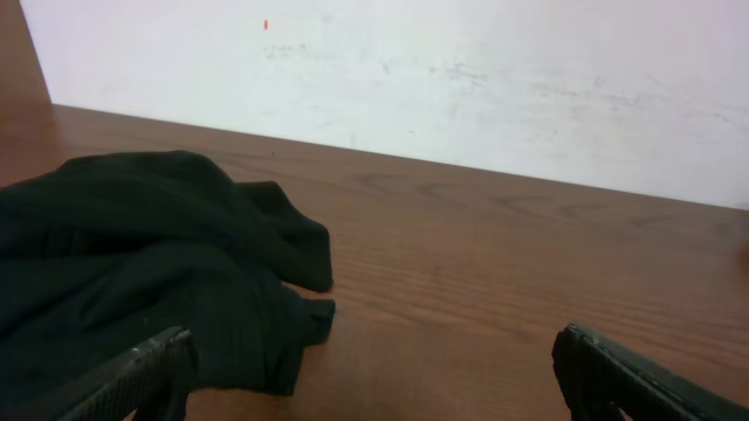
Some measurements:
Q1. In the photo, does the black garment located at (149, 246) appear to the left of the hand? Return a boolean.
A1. true

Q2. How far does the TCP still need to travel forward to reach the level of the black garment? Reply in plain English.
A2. 17.2cm from the fingertips.

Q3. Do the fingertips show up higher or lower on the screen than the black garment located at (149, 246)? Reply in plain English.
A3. In the picture, the fingertips appear lower than the black garment located at (149, 246).

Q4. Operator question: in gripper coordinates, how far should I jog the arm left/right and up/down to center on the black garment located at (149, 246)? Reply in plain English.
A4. The gripper should go 17.2cm to the left and 7.7cm down.

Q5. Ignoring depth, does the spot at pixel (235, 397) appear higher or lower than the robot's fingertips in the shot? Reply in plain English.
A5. The spot at pixel (235, 397) is lower in the shot.

